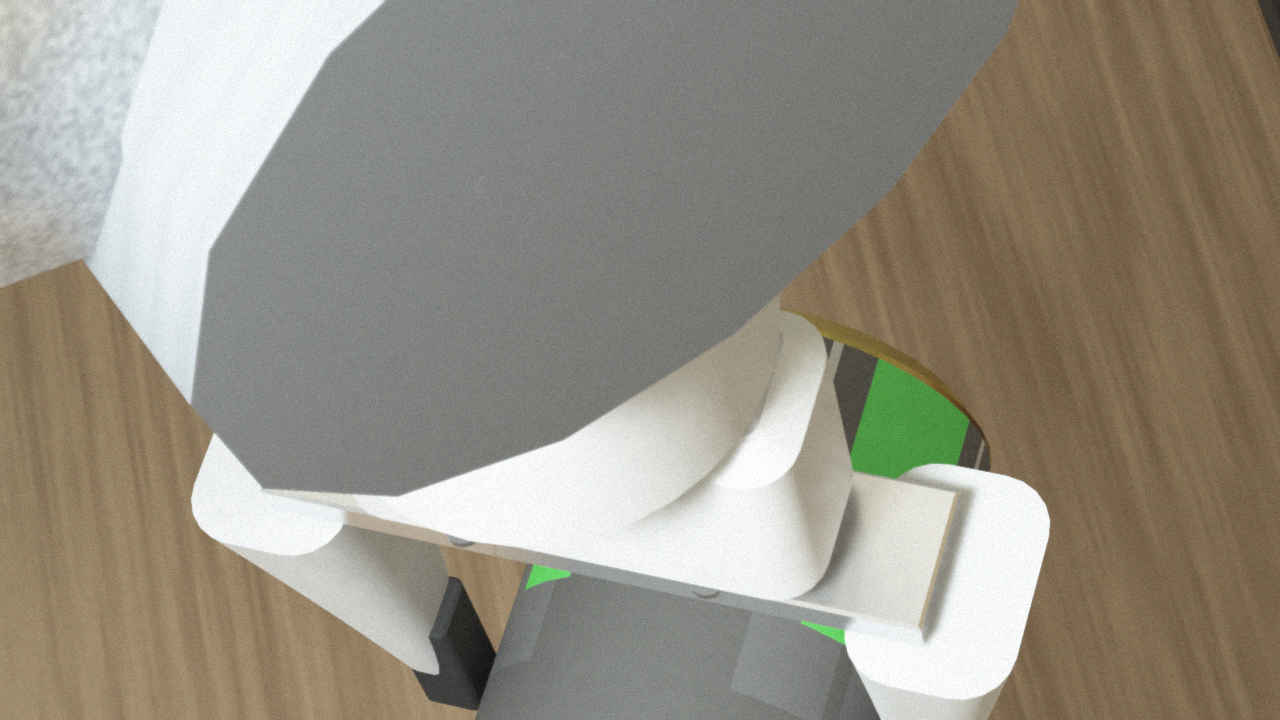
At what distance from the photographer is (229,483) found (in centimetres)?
47.3

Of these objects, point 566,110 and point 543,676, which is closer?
point 566,110

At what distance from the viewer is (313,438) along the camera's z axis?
305 millimetres

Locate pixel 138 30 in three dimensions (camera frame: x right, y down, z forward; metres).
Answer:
(-0.040, -0.026, 0.272)

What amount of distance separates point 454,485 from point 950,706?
0.088m

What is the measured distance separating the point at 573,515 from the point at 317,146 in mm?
134

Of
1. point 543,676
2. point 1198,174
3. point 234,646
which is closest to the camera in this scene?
point 543,676

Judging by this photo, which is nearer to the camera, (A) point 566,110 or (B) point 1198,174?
(A) point 566,110

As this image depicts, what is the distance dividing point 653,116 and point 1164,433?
623 mm

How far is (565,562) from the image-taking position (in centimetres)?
45.5

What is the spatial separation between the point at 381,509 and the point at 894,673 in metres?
0.070

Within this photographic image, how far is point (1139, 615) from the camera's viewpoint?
34.60 inches

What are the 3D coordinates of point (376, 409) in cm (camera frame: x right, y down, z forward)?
(-2.4, 0.4, 30.8)

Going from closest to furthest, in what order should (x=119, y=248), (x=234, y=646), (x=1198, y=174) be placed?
1. (x=119, y=248)
2. (x=234, y=646)
3. (x=1198, y=174)

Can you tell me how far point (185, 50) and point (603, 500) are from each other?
0.445 ft

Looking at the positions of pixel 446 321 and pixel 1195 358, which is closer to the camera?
pixel 446 321

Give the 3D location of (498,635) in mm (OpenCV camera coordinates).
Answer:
(-36, 70, 876)

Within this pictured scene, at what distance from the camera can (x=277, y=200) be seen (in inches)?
10.70

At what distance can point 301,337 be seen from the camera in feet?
0.952

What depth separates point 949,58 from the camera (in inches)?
12.84

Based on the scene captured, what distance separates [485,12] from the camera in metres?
0.270

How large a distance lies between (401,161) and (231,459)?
20.1cm

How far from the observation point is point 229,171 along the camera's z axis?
269mm
